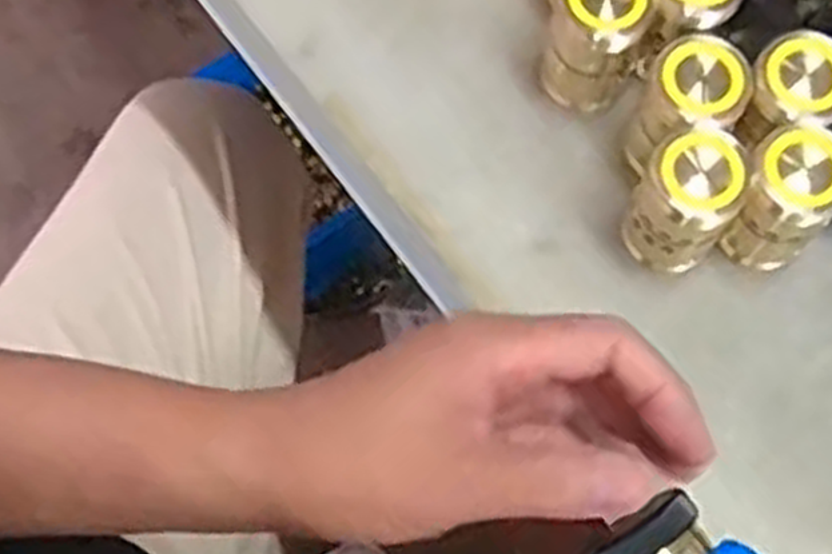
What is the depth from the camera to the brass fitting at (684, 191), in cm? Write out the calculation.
Edges: (722, 131), (648, 268)
Physical span across the line of sight ~ 6.3 cm
Apparent span = sqrt((722 - 648)**2 + (268 - 131)**2) = 156 px
Focal length ~ 1050 px
Distance from the camera = focal length * physical span / apparent span = 1050 * 6.3 / 156 = 42.4 cm
